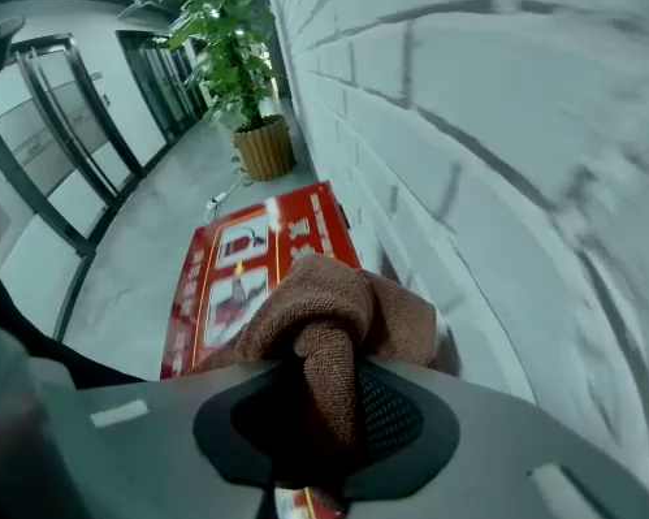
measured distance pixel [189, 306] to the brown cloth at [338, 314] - 14.7cm
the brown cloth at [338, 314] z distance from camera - 9.5cm
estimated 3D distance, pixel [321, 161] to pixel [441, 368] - 74.6cm
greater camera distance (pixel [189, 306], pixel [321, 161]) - Pixel [321, 161]
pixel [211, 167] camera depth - 176.6cm
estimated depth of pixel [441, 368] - 15.1cm
